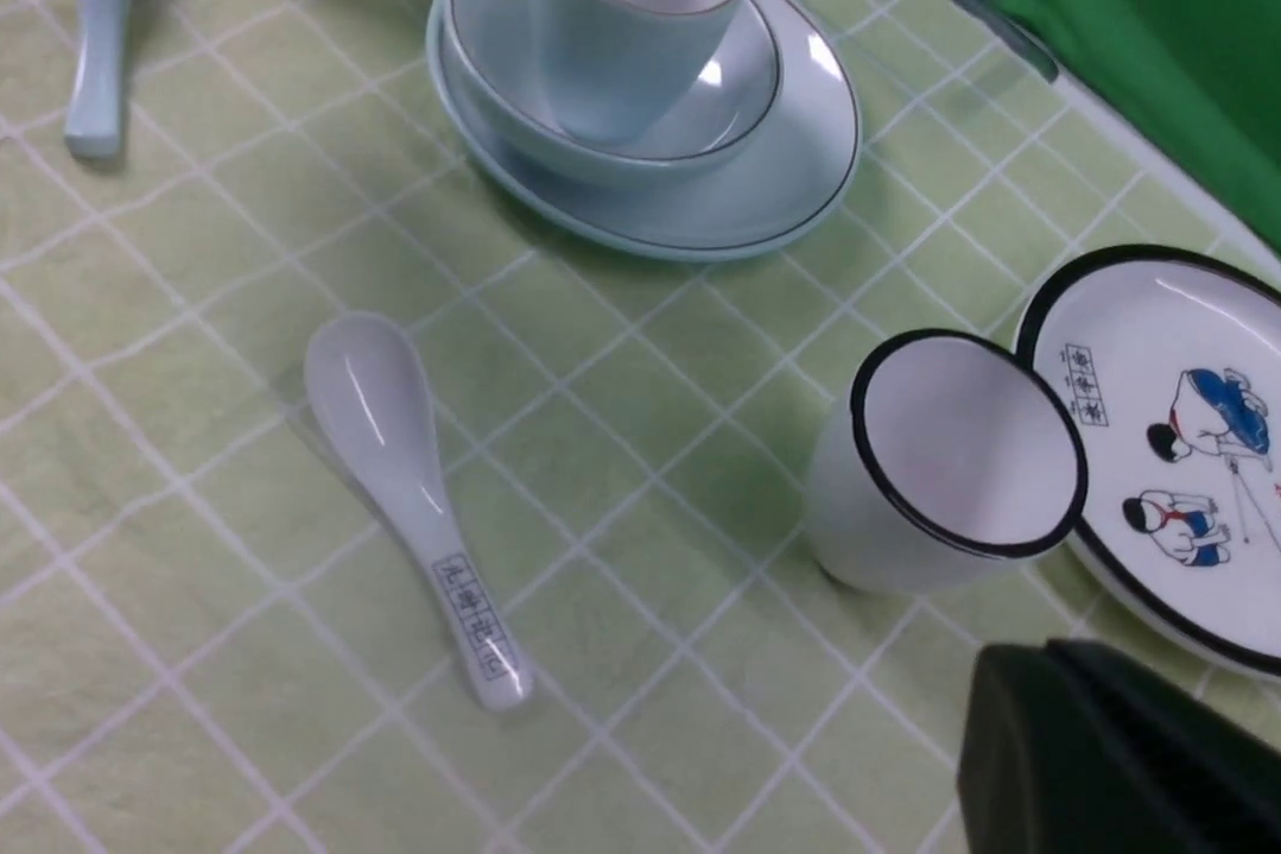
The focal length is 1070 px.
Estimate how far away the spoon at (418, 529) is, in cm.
34.8
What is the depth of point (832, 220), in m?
0.475
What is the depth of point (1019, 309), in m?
0.472
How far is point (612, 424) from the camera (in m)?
0.397
